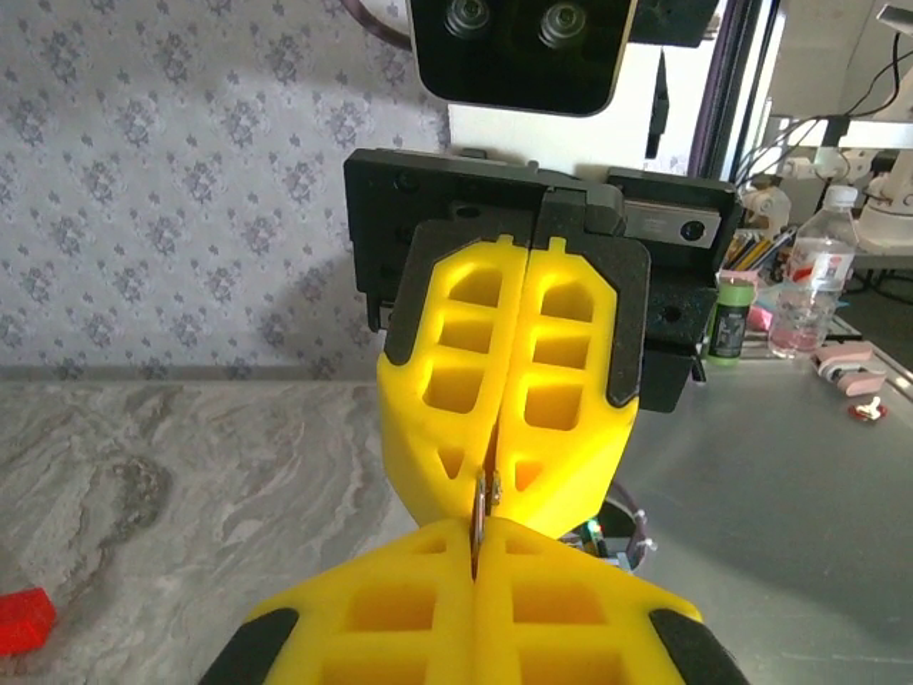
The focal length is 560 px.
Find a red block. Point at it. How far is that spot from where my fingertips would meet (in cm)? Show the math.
Where the fingertips would meet: at (471, 554), depth ≈ 9.3 cm
Red block: at (26, 612), depth ≈ 38.5 cm
Forward = object depth - fingertip depth = 38.5 - 9.3 = 29.2 cm
Right of the fingertips ≈ -30.5 cm
Down from the fingertips ≈ 15.2 cm
Total distance = sqrt(forward^2 + right^2 + down^2) = sqrt(29.2^2 + (-30.5)^2 + 15.2^2) = 44.9 cm
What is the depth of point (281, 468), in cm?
55.7
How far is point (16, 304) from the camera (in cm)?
71.4
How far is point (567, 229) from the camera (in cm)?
12.5
